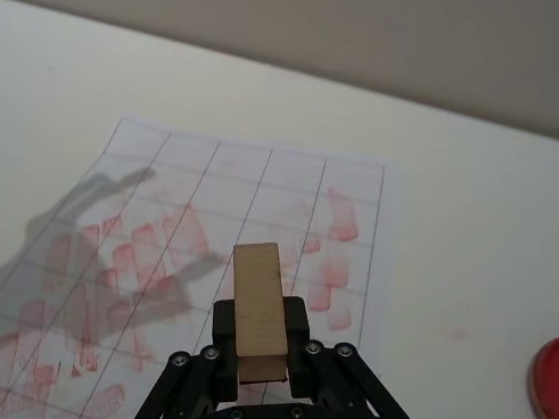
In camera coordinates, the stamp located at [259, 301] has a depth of 6.6 inches.
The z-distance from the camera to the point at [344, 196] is 12.6 inches.
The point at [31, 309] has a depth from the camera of 11.1 inches.
